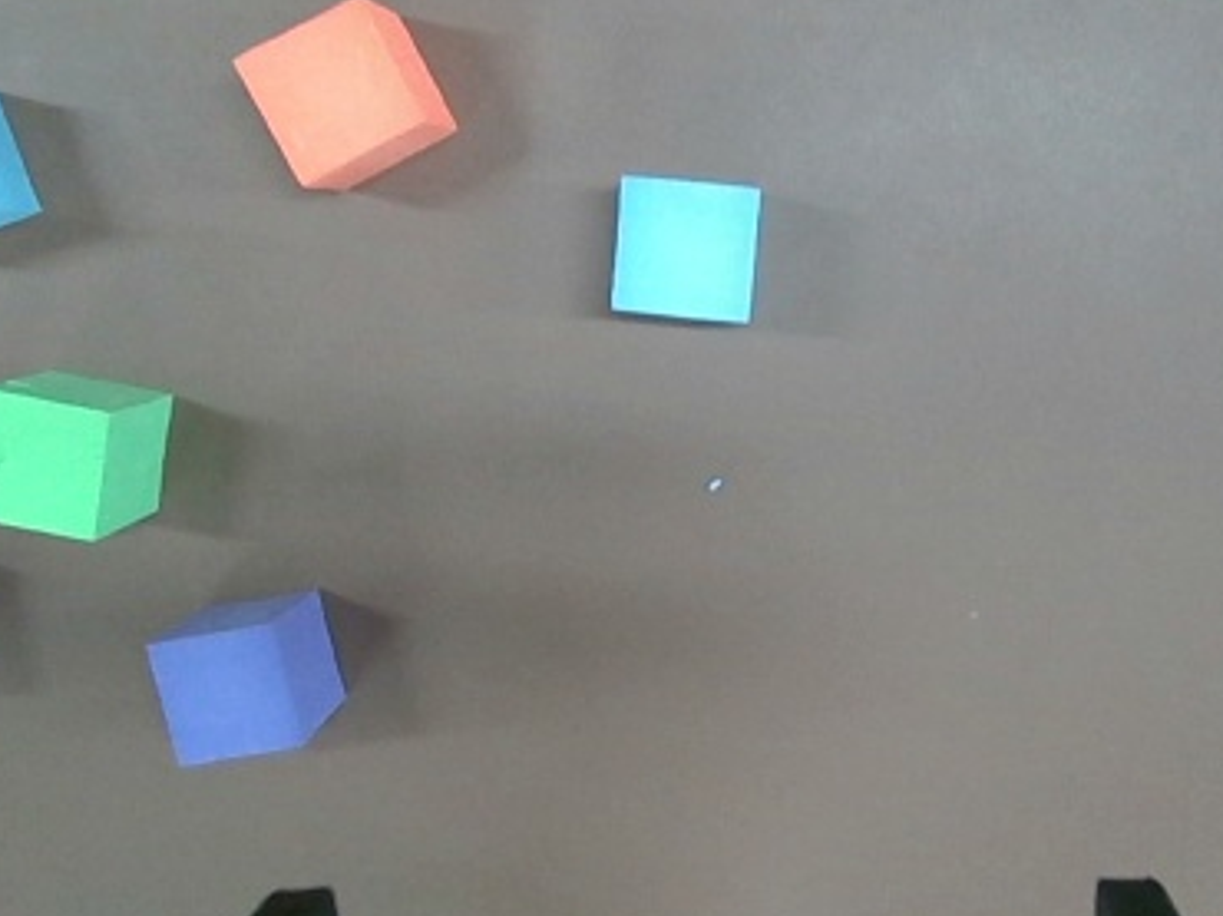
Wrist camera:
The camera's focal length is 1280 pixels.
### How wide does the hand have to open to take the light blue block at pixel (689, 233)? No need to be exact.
0.06 m

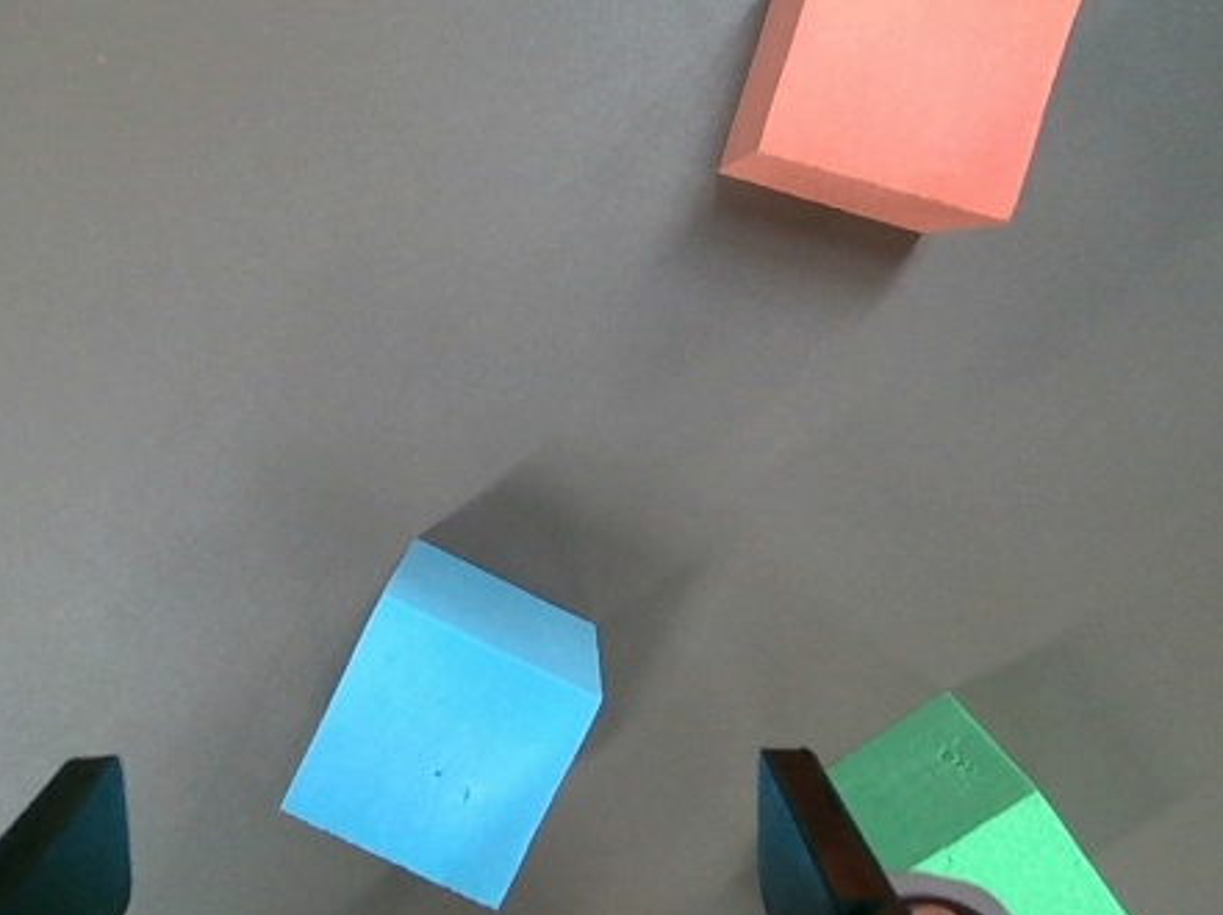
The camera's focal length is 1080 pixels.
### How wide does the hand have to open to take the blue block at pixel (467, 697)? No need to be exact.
0.06 m

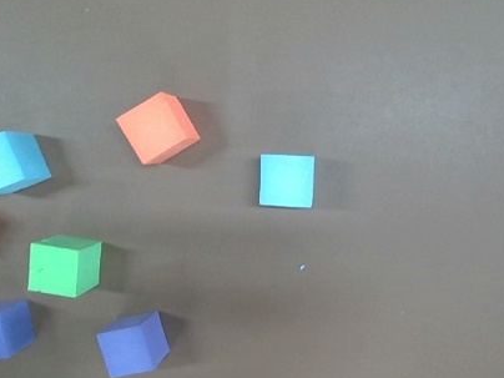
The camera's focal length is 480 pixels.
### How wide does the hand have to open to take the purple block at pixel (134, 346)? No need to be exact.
0.08 m

